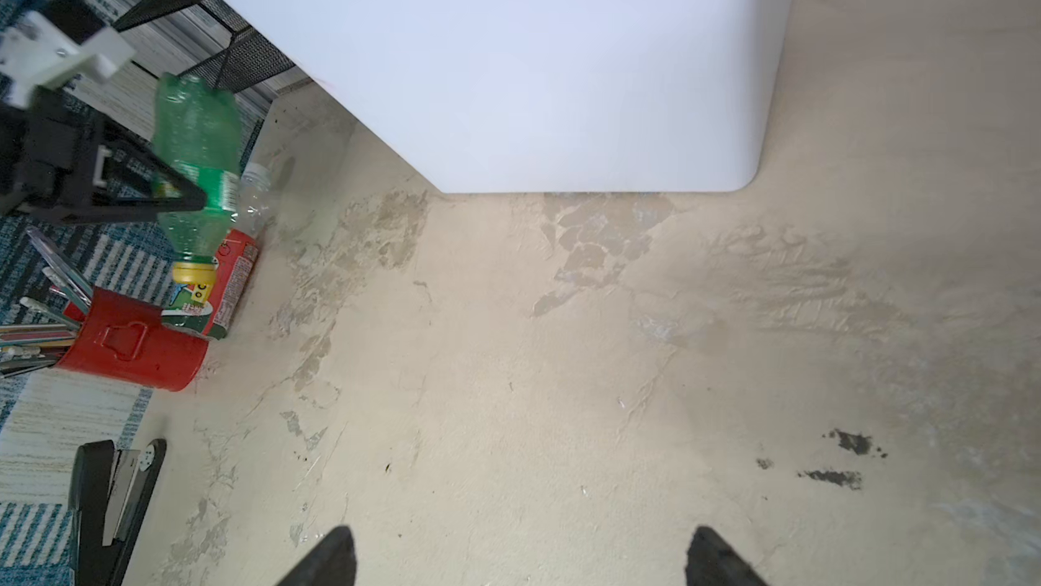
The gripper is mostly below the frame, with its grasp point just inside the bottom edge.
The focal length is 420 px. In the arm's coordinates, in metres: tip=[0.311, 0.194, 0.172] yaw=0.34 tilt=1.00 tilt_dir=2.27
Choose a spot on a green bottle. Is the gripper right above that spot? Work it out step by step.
Green bottle: pixel (197, 141)
Spot straight below the gripper: (667, 548)
Error right in the image ≈ -0.333 m
Error up in the image ≈ 0.298 m
Image right, in the arm's axes = (cos(yaw), sin(yaw)) = (cos(0.34), sin(0.34)) = (0.943, 0.333)
Image up, in the arm's axes = (-sin(yaw), cos(yaw)) = (-0.333, 0.943)
Move = error right * image right + error up * image up = -0.333 * (0.943, 0.333) + 0.298 * (-0.333, 0.943) = (-0.413, 0.170) m
New position = tip + move = (0.311, 0.194) + (-0.413, 0.170) = (-0.102, 0.364) m
Length of the move = sqrt((-0.413)^2 + 0.170^2) = 0.447 m
Lined up (within 0.02 m)? 0.447 >= 0.02, so no
